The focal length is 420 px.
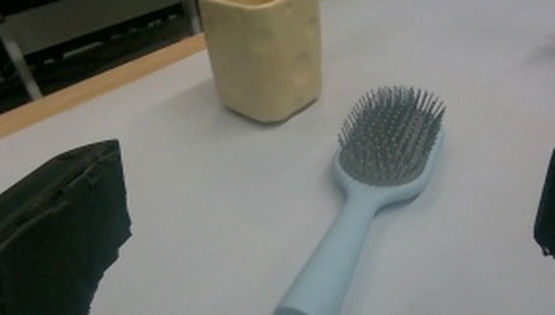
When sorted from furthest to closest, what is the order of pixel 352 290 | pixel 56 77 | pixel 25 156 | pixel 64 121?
pixel 56 77, pixel 64 121, pixel 25 156, pixel 352 290

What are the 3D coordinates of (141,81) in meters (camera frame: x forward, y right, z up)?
(0.479, -0.155, 0.087)

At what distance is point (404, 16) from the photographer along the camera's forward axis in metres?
0.558

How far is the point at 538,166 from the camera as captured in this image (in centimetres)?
30.6

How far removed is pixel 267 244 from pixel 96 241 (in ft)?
0.661

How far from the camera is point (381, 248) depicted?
0.264 m

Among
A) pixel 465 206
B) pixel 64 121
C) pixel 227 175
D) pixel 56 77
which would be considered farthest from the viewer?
pixel 56 77

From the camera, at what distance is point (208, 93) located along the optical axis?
1.448 feet

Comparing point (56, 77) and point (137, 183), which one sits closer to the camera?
point (137, 183)

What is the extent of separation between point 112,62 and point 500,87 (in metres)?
1.970

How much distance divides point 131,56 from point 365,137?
1993 mm

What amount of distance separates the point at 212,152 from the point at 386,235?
0.539ft

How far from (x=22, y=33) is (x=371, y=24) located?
153.6 cm

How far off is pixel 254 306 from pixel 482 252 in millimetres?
142

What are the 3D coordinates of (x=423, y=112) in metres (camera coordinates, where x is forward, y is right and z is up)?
(0.321, 0.114, 0.035)

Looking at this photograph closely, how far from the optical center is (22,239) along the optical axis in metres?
0.062

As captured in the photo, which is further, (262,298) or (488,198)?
(488,198)

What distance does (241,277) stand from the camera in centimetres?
25.8

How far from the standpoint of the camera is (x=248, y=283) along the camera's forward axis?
0.833 feet

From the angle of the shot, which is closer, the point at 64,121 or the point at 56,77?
the point at 64,121

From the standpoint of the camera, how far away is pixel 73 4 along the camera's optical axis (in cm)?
166.1

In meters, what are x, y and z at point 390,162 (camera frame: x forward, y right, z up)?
(0.285, 0.078, -0.003)

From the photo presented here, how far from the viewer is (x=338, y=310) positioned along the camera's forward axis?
0.218 metres
